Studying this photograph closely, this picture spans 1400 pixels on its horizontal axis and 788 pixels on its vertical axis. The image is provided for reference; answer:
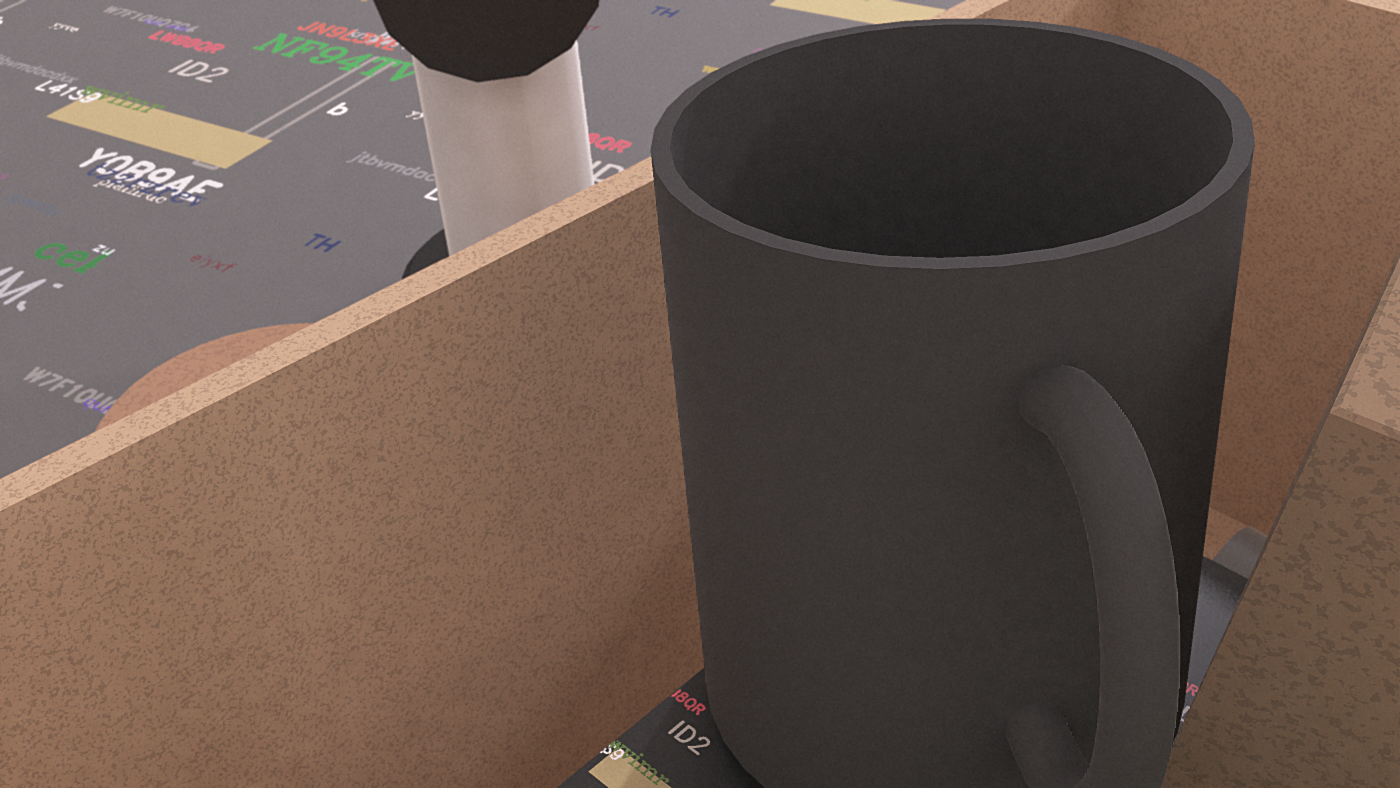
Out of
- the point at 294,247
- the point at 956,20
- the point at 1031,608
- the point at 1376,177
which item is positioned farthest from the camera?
the point at 294,247

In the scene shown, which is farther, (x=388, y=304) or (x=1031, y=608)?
(x=388, y=304)

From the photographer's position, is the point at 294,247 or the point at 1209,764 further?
the point at 294,247

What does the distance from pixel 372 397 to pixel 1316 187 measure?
251 millimetres

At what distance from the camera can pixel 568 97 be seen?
518 mm

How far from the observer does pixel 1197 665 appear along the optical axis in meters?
0.308

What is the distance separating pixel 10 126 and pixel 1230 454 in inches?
23.54

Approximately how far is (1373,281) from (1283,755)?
0.207 metres

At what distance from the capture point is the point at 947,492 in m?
0.226

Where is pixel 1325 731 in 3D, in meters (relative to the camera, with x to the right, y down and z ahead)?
(0.091, 0.049, 0.230)

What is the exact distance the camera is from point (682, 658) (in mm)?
407

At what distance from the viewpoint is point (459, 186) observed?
0.527 meters

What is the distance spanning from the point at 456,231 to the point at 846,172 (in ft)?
0.898

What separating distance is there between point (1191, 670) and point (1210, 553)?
17.1cm

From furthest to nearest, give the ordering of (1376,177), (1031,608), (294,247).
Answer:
(294,247), (1376,177), (1031,608)

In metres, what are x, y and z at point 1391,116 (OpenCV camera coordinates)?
(0.167, -0.067, 0.382)

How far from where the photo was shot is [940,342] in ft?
0.696

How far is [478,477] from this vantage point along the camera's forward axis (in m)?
0.328

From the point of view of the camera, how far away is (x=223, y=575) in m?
0.291

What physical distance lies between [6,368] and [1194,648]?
1.522 ft

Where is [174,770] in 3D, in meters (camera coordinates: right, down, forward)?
(-0.100, 0.072, 0.302)

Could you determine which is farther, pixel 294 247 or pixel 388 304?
pixel 294 247

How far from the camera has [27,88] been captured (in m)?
0.806
